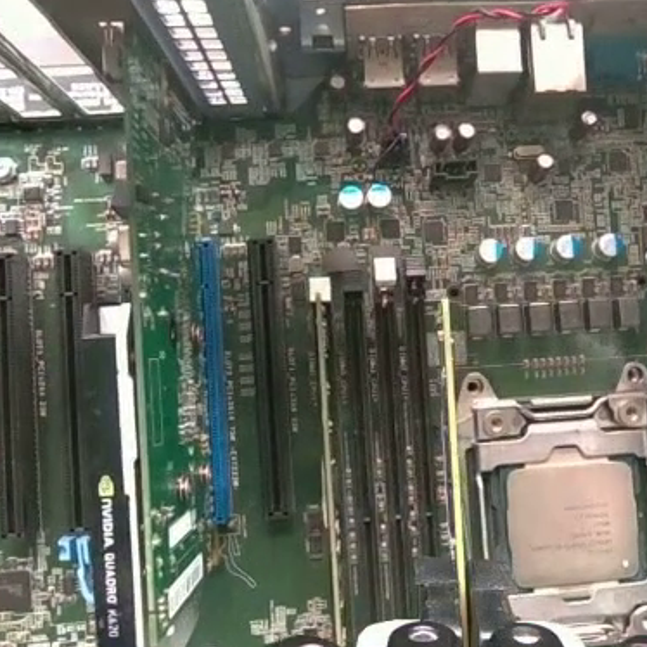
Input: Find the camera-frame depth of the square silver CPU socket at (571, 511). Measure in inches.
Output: 8.9 in
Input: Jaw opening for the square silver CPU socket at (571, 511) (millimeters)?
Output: 43 mm
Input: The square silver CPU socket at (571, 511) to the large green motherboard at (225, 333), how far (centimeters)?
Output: 12.9 cm
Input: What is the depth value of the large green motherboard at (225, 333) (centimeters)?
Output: 22.8 cm
